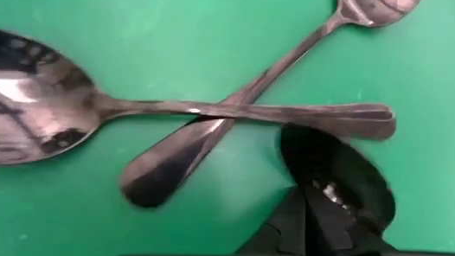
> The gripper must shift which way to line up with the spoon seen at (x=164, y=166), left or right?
Left
